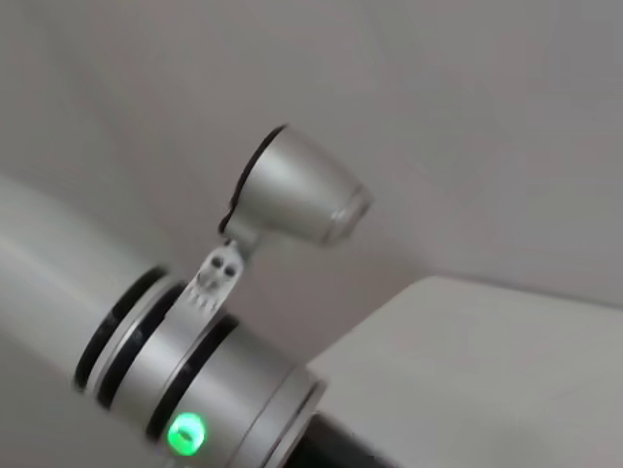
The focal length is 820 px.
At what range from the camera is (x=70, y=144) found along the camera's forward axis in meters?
1.232

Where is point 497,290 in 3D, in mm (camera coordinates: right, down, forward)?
(166, 51, 751)

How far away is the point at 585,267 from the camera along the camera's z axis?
2.060ft

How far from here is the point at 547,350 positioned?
2.061ft

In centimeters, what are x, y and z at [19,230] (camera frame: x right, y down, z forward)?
(-10.6, -0.1, 29.5)

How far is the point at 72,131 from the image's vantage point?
4.031 feet

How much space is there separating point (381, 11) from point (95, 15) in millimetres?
626

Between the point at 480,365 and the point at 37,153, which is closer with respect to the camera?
the point at 480,365

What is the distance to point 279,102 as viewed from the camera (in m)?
0.850

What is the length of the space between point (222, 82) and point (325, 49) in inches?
9.36

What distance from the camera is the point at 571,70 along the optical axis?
1.686ft

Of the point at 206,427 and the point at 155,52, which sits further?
the point at 155,52

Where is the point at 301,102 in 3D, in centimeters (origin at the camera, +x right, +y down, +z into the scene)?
(-1.0, -13.0, 81.3)

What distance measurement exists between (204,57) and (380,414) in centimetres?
47.2

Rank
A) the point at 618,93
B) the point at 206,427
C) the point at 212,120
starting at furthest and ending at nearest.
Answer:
1. the point at 212,120
2. the point at 618,93
3. the point at 206,427

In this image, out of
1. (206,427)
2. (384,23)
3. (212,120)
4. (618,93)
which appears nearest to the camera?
(206,427)

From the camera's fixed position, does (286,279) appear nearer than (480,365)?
No

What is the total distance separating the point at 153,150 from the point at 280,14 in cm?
55.9

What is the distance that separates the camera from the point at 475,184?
67.1 cm

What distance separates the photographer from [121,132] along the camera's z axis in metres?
1.251

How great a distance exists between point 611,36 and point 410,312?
0.377m

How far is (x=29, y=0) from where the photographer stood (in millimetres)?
1176

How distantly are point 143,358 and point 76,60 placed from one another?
1.007 meters
